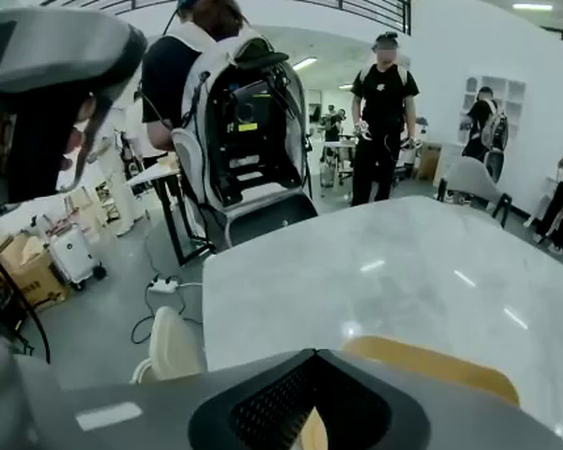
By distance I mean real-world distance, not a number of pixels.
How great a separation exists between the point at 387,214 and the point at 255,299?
13.77 inches

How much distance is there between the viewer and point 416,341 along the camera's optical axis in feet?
0.541

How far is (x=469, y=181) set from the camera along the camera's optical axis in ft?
3.320

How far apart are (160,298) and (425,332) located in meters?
1.520

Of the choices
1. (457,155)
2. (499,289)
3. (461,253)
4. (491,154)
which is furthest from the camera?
(457,155)

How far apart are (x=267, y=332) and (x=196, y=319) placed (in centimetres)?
106.9

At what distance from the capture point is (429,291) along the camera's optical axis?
220 millimetres

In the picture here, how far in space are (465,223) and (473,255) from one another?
0.455 feet

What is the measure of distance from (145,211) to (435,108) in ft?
15.856

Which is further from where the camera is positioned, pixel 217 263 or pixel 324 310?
pixel 217 263

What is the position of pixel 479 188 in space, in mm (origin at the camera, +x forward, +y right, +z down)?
(974, 1345, -313)

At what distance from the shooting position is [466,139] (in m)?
2.098

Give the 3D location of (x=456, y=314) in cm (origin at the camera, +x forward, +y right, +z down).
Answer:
(17.9, 22.4, 11.2)

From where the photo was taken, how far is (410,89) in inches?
48.71

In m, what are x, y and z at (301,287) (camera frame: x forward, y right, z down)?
(0.264, 0.026, 0.087)

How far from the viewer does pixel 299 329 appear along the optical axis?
0.208 metres

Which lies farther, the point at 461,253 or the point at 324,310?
the point at 461,253

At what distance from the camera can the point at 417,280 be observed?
0.795 feet

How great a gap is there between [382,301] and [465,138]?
3.468 metres

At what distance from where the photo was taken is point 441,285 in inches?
8.85

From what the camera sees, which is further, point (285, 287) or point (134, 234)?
point (134, 234)

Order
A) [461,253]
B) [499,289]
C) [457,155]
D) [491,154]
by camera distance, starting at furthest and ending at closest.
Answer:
[457,155] → [491,154] → [461,253] → [499,289]

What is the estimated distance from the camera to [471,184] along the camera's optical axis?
3.294 feet
